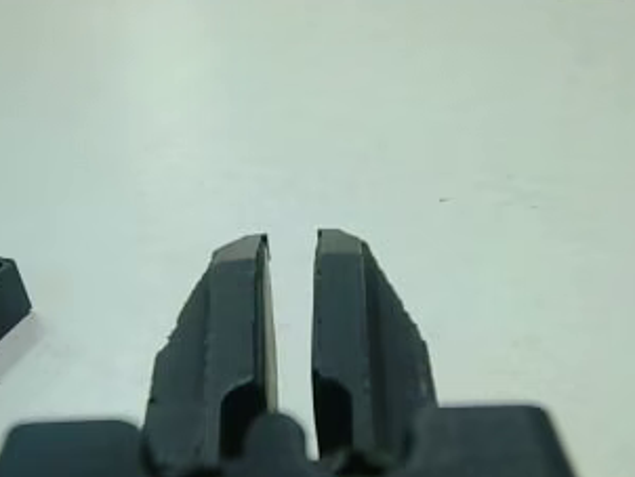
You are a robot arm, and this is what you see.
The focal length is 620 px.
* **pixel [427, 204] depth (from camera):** 27.1 centimetres
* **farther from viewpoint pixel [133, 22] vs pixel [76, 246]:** Pixel [133, 22]
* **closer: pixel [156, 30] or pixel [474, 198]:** Pixel [474, 198]
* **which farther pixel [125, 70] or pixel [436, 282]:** Pixel [125, 70]
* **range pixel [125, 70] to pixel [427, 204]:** 27.2 centimetres
